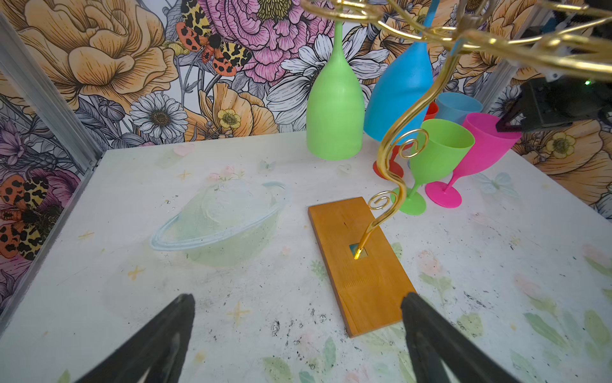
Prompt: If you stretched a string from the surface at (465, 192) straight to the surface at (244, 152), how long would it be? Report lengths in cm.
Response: 54.6 cm

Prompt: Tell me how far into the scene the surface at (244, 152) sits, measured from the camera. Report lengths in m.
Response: 0.569 m

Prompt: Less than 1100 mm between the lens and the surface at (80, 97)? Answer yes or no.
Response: yes

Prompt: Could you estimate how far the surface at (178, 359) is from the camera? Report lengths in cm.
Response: 8.2 cm

